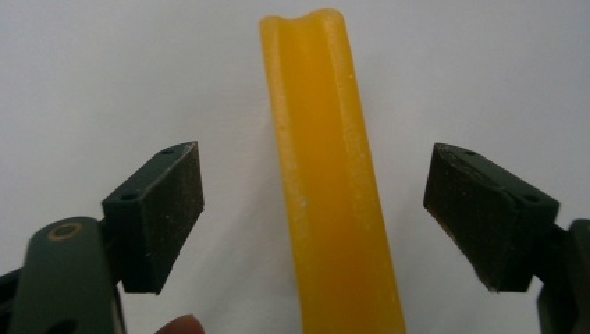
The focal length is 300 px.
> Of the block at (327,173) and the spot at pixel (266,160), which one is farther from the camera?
The spot at pixel (266,160).
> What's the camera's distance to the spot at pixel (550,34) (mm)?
173 millimeters.
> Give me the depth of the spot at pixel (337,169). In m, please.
0.094 meters.
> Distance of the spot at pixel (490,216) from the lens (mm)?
76 millimeters.
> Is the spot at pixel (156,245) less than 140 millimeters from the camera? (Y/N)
Y.
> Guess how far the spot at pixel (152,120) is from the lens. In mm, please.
167 millimeters.
